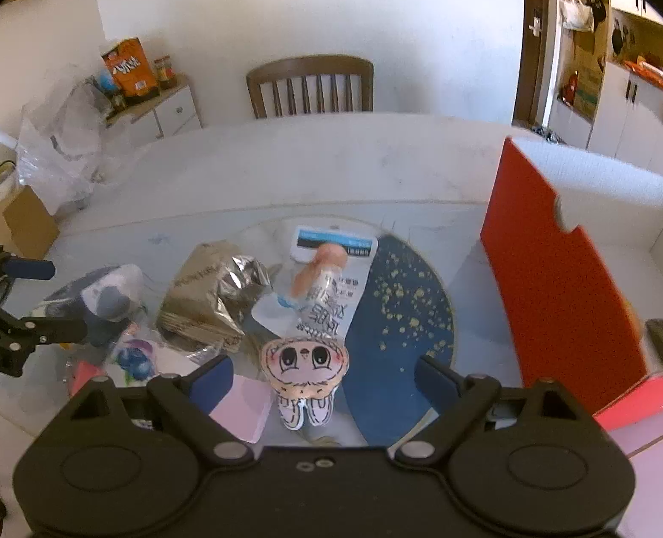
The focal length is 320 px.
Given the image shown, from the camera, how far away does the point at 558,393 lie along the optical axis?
6.8 centimetres

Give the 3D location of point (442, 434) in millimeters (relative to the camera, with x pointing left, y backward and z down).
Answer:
(-25, -60, 36)

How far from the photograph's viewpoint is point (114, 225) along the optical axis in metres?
0.363

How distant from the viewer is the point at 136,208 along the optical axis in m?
0.383

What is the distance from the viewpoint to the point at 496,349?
20.5cm

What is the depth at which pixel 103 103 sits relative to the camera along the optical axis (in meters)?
0.508

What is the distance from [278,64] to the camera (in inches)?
37.08

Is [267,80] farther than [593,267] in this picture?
Yes

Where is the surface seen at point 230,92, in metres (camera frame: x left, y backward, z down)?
(0.389, -1.059, -0.698)

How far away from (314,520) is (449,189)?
0.364 metres

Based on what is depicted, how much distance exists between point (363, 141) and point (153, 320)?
368 mm

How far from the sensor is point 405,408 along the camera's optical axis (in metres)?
0.183

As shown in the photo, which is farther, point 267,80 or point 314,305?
point 267,80

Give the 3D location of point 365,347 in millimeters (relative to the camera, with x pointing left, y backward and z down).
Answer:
(-24, -217, 55)

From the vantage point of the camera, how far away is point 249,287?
0.736 ft

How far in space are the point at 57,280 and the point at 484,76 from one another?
1378mm

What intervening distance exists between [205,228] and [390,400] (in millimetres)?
261

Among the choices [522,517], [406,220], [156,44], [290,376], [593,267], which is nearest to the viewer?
[522,517]

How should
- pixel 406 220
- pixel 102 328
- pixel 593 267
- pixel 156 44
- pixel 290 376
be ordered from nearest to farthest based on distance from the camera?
pixel 593 267 → pixel 290 376 → pixel 102 328 → pixel 406 220 → pixel 156 44

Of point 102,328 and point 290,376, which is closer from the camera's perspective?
point 290,376

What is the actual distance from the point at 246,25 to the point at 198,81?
0.296 metres

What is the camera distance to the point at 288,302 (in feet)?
0.754

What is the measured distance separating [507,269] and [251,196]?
0.937ft
